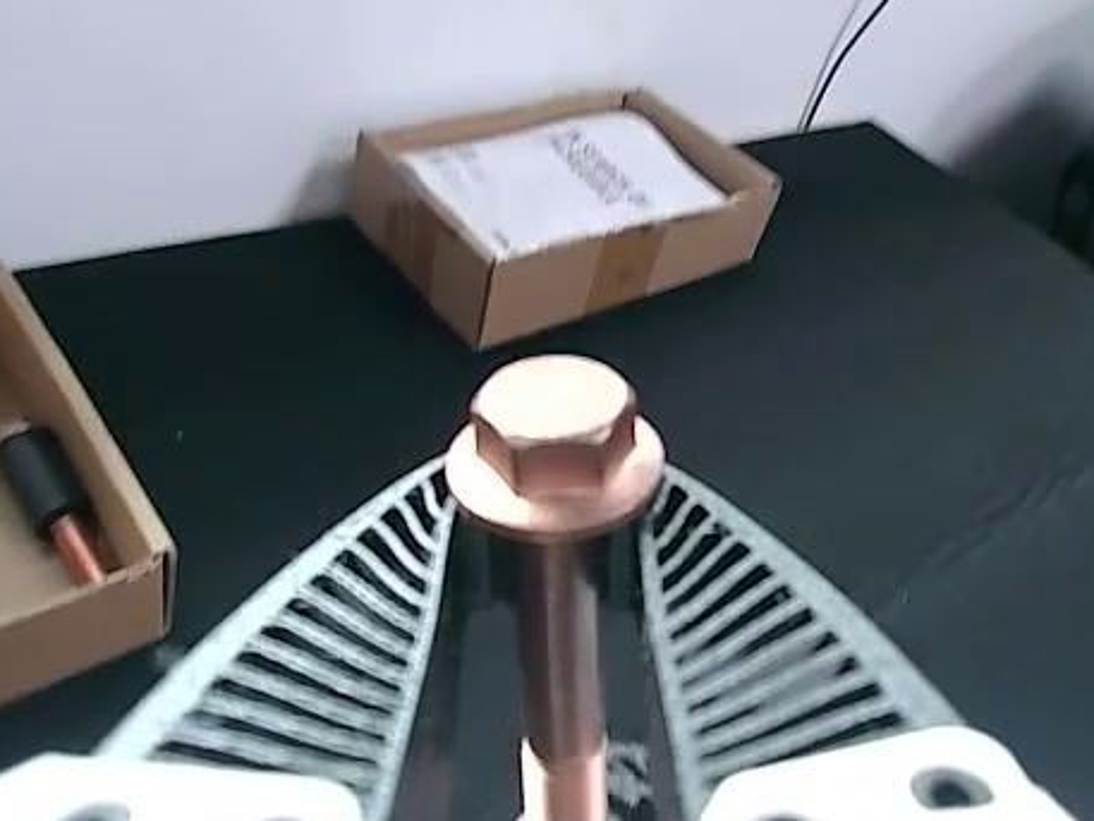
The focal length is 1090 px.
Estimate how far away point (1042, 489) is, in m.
0.520
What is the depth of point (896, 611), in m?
0.427
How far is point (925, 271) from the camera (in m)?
0.655
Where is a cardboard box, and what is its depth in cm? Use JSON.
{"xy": [496, 302], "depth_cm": 45.0}
